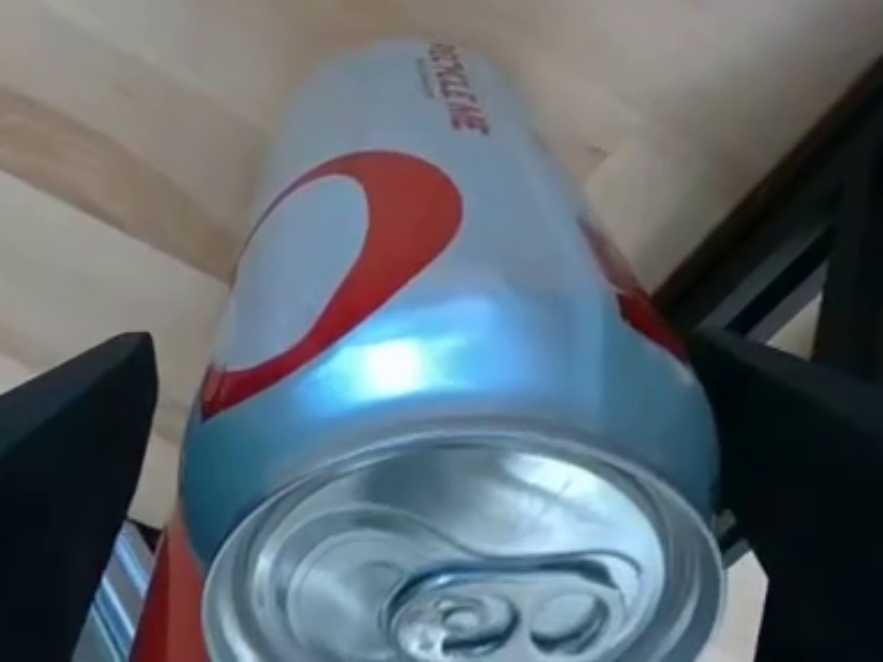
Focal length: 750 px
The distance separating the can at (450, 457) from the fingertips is 38 millimetres.
